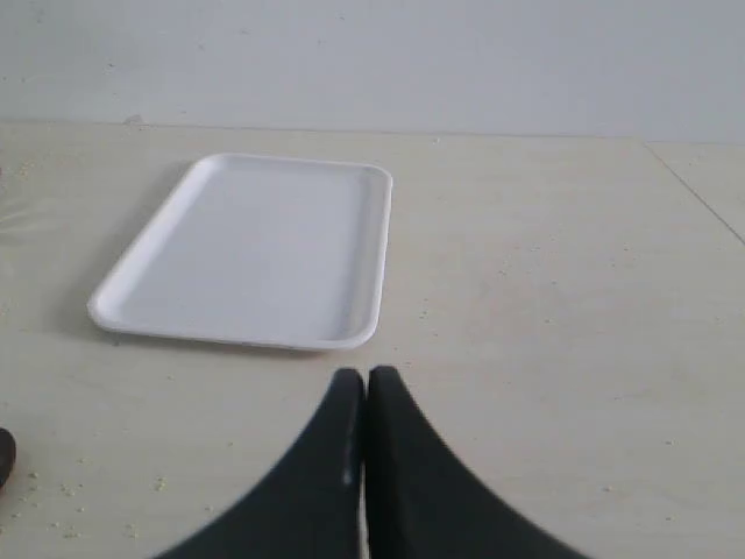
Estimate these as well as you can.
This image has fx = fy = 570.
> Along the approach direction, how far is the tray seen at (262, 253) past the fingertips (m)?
approximately 0.335 m
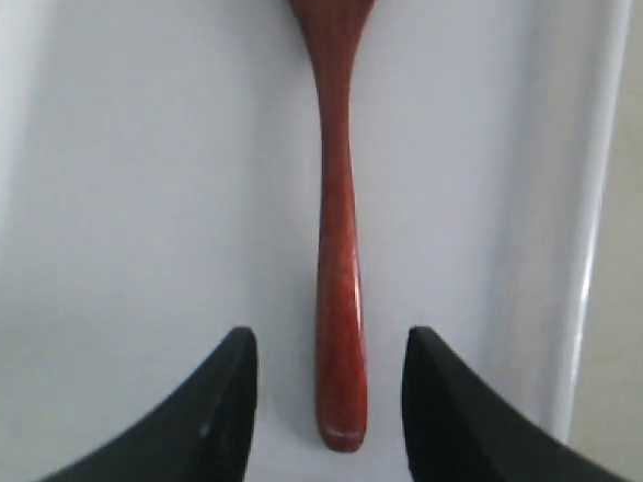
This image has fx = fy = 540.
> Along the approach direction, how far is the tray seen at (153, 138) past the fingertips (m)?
approximately 0.075 m
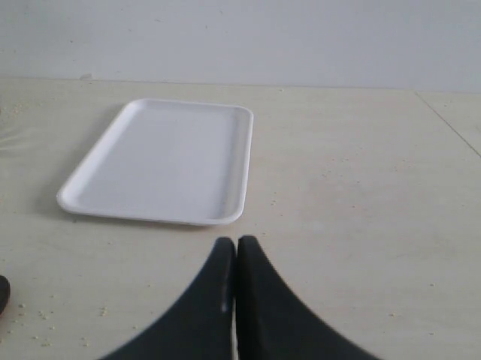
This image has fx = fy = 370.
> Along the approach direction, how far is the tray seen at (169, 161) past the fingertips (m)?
approximately 0.338 m
